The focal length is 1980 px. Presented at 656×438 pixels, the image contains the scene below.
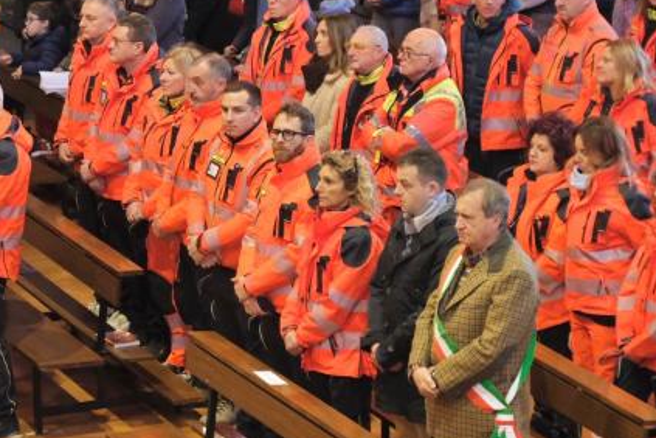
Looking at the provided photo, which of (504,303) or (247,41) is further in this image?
(247,41)

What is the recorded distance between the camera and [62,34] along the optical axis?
43.9 ft

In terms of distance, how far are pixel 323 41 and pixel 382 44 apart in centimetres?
74

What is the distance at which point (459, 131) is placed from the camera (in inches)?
393

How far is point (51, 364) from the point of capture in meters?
9.88

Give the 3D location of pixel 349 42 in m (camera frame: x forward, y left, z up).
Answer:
(10.33, -0.11, 0.92)

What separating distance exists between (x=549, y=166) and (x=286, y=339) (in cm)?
147

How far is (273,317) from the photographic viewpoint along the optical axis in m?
9.00

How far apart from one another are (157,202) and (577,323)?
2.46 metres

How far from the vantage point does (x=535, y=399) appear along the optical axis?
876cm

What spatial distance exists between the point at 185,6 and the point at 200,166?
12.3 ft

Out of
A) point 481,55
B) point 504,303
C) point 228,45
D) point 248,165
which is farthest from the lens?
point 228,45

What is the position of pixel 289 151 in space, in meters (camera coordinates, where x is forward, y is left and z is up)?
(8.95, 0.18, 0.31)

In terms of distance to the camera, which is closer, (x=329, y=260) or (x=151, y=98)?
(x=329, y=260)

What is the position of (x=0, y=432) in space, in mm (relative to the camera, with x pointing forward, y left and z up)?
(9760, 1609, -1048)

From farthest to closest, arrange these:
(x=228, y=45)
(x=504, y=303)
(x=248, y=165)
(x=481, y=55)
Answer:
(x=228, y=45) > (x=481, y=55) > (x=248, y=165) > (x=504, y=303)

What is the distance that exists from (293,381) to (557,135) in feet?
5.34

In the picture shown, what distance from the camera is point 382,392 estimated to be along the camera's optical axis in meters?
8.05

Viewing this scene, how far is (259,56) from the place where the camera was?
1171 cm

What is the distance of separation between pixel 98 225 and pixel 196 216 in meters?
1.69

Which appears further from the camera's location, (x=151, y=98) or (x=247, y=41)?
(x=247, y=41)

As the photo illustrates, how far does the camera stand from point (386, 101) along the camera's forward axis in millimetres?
10130

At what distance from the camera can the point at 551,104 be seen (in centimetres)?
1112
